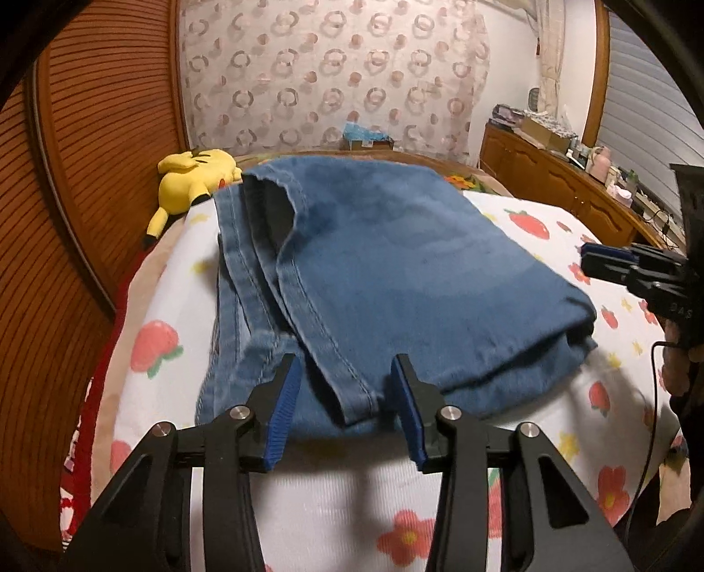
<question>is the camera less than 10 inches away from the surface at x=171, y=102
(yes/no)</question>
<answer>no</answer>
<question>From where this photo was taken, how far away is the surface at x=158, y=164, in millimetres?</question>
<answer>673 millimetres</answer>
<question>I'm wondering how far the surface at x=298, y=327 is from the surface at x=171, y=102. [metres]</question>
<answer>1.087 metres</answer>
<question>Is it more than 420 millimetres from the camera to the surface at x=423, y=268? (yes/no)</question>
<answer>no</answer>
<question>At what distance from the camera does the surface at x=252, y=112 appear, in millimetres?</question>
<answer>1477 millimetres</answer>
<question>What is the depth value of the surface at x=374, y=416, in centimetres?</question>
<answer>11.3 centimetres</answer>
